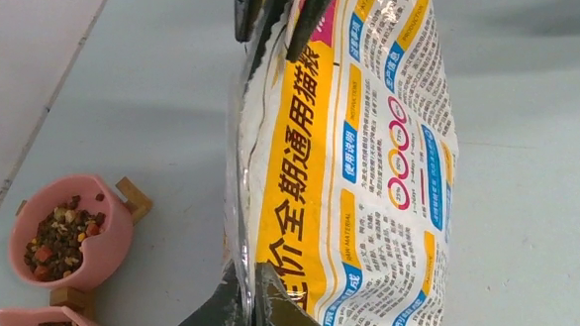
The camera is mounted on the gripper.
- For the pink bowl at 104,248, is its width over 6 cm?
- yes
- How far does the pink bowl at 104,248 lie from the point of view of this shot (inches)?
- 16.7 in
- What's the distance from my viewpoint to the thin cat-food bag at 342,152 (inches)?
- 8.2 in
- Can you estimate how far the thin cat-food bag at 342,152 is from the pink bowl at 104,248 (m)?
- 0.297 m
